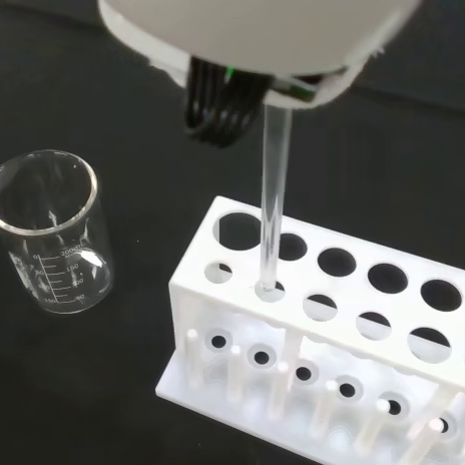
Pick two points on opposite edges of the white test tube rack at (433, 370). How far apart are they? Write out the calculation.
Actual size ≈ 13.4 cm
Edge pixels: (319, 462), (384, 247)
Apparent size = √((384 - 319)² + (462 - 247)²) = 225 px
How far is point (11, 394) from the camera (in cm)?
40.1
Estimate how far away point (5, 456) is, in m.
0.377
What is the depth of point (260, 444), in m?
0.378
